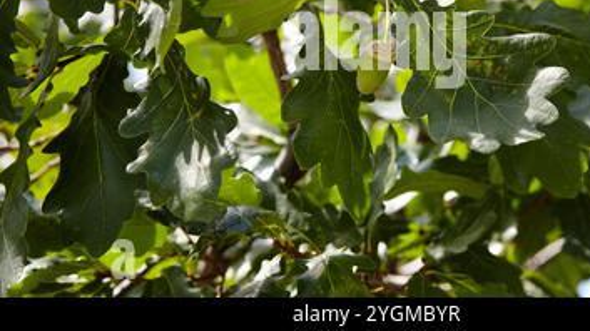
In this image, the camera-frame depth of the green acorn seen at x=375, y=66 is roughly 96.8cm.
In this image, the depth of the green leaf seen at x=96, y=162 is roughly 100.2cm.
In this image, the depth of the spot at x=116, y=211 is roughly 99.6cm.
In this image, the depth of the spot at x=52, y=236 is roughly 104.7cm.
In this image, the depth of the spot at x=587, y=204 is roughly 129.7cm.
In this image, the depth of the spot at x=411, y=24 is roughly 94.2cm.
